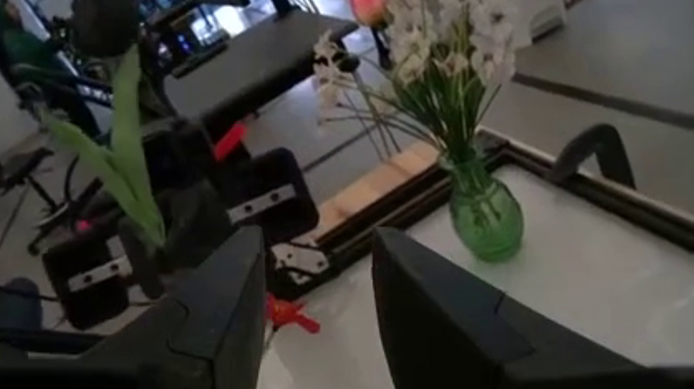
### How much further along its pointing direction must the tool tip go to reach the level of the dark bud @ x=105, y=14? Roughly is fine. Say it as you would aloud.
nine inches

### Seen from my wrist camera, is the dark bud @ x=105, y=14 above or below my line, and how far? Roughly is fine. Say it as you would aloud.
one inch up

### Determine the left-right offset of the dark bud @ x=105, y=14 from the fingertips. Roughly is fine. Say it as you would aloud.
four inches to the left

